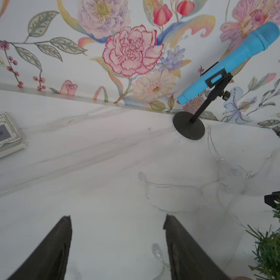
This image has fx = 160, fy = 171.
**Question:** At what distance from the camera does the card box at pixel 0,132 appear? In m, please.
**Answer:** 0.298 meters

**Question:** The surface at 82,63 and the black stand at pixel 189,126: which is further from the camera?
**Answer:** the black stand at pixel 189,126

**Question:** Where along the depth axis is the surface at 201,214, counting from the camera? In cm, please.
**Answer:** 38.7 centimeters

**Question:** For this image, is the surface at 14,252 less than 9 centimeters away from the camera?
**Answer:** no

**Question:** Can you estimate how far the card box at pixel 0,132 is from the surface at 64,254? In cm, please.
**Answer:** 34.5 centimeters

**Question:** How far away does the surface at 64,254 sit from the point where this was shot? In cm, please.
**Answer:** 8.2 centimeters

